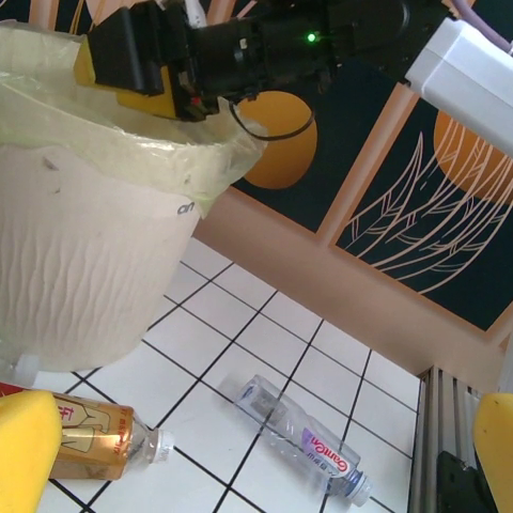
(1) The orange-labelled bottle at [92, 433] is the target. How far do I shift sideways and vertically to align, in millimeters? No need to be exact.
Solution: left by 149 millimeters and down by 226 millimeters
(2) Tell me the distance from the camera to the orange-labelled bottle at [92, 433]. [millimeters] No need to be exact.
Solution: roughly 365 millimeters
